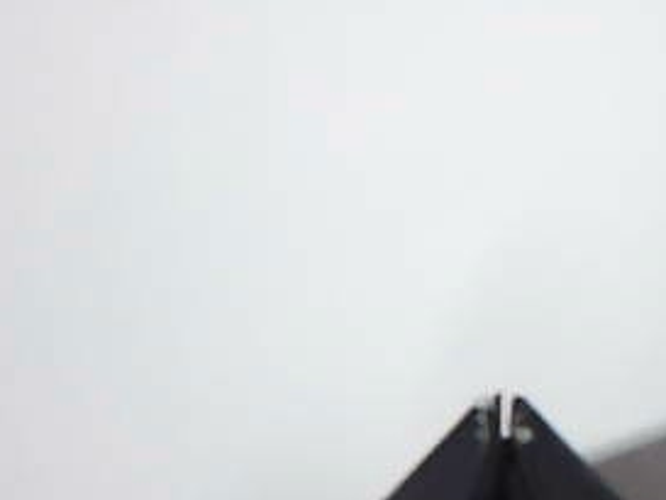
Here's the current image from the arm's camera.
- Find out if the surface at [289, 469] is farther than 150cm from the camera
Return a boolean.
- False
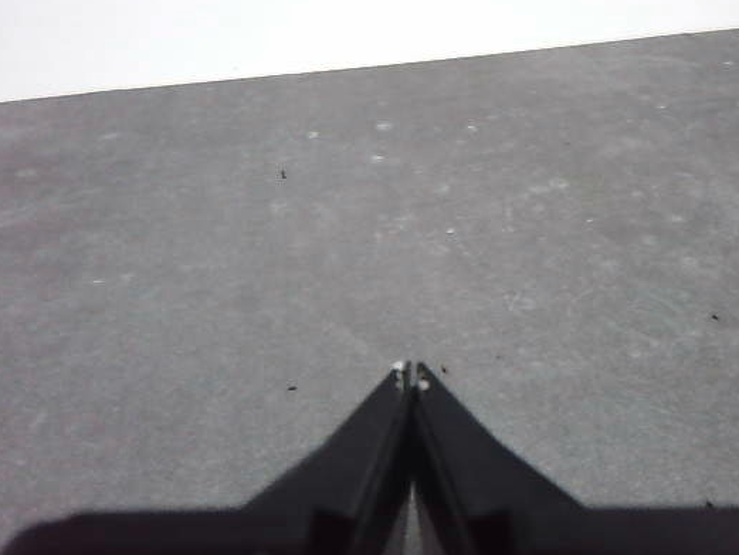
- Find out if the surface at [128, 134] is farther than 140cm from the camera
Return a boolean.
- False
